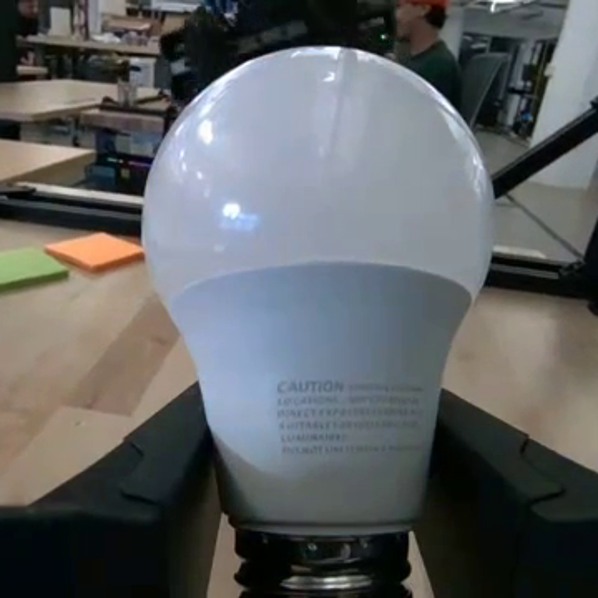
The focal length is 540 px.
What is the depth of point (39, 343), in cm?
39.0
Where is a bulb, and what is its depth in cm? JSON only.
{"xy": [318, 284], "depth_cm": 6.9}
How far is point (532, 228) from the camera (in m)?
3.711
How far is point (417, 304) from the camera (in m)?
0.073
